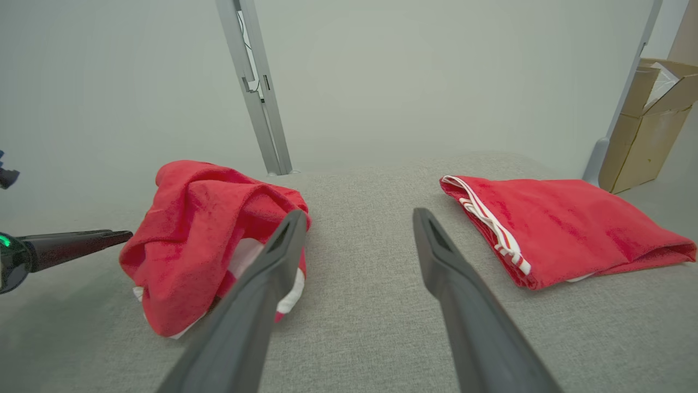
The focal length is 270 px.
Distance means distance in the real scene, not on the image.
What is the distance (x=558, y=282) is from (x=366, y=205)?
0.217 m

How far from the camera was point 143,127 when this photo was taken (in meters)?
0.709

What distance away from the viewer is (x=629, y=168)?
2.873ft

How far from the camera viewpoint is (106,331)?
0.772 ft

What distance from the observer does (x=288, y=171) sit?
798mm

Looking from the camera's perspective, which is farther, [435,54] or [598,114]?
[598,114]

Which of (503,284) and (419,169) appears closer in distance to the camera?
(503,284)

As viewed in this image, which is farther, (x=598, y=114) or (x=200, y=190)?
(x=598, y=114)

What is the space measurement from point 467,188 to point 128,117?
83.2 centimetres

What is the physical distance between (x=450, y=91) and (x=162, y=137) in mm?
784

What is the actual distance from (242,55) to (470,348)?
738 mm

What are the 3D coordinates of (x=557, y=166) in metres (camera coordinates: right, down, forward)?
(0.659, -0.090, 0.833)

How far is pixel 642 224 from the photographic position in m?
0.256

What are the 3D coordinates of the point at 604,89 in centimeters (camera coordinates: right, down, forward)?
(71.5, -29.3, 71.8)

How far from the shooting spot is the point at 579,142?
79.8cm

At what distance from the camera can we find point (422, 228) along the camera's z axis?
95mm

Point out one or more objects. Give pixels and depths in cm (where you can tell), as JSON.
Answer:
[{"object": "metal post", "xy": [253, 96], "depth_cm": 68.7}, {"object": "cardboard box", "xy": [654, 120]}]

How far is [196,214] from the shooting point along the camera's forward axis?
0.224 meters
